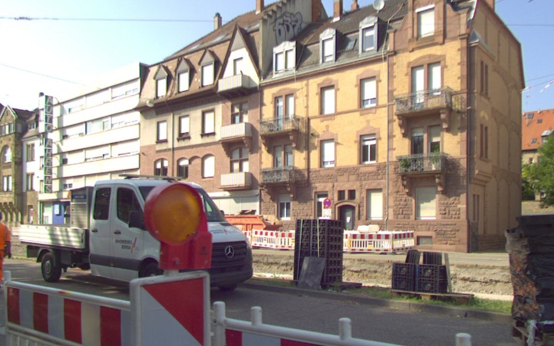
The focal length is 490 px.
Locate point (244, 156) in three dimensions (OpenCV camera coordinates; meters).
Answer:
(-2.50, -1.20, 37.37)

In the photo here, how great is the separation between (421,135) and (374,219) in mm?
5567

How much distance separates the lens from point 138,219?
8.69 metres

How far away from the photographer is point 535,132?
76.5 meters

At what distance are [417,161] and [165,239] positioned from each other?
21.9 metres

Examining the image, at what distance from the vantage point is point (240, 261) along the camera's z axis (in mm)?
8676

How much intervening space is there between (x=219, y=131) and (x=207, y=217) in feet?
98.2

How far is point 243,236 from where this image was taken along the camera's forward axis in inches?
358

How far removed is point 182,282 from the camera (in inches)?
316

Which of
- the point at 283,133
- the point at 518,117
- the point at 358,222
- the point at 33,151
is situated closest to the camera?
the point at 358,222

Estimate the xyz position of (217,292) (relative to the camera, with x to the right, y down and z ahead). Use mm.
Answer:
(-1182, 2306, 9493)

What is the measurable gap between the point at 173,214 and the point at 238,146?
29.0 m

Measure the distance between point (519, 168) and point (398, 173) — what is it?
1276 cm

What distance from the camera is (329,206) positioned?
29.5 m

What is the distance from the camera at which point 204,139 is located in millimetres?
39957

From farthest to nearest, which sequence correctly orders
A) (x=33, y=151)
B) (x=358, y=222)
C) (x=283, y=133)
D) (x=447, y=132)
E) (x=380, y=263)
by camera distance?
(x=33, y=151)
(x=283, y=133)
(x=358, y=222)
(x=447, y=132)
(x=380, y=263)

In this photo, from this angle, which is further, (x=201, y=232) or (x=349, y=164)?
(x=349, y=164)

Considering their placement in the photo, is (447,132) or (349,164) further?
(349,164)

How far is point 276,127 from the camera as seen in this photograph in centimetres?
3587

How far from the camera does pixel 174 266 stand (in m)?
8.06

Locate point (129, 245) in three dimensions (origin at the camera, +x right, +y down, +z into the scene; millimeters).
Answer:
(-2734, 1309, 8861)

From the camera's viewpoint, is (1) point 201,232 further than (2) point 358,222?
No

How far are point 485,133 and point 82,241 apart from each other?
25062 mm
